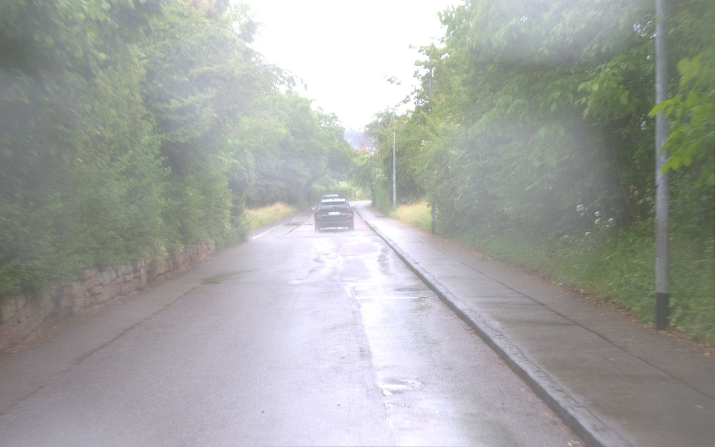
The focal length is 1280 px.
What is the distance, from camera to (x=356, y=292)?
864 inches

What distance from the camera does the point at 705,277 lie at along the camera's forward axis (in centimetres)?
1269

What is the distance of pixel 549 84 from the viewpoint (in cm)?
1725

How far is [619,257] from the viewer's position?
17145mm

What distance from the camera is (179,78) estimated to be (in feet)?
75.9

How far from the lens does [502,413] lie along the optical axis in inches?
374

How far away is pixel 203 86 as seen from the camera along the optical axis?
23663mm

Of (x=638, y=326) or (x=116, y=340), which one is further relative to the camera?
(x=116, y=340)

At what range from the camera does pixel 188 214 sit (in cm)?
2425

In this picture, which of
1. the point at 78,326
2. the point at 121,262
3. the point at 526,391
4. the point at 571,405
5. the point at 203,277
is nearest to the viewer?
the point at 571,405

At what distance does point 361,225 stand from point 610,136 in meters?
38.6

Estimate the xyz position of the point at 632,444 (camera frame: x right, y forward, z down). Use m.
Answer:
(1.64, 7.54, 1.33)

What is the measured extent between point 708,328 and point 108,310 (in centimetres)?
875

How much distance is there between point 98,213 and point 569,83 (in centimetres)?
648

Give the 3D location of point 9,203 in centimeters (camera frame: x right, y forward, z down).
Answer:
(-341, 1256, -15)

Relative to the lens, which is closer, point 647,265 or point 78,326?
point 647,265

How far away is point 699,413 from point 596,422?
70 centimetres

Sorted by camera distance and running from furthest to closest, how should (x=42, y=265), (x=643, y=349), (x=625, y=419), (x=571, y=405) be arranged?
(x=42, y=265), (x=643, y=349), (x=571, y=405), (x=625, y=419)

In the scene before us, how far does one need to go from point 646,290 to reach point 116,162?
7151 millimetres

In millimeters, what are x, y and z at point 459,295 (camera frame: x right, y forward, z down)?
(1570, 19158, 1135)

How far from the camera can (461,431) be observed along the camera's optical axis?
8.73 meters

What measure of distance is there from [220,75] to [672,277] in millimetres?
12221

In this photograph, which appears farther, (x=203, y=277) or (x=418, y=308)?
(x=203, y=277)
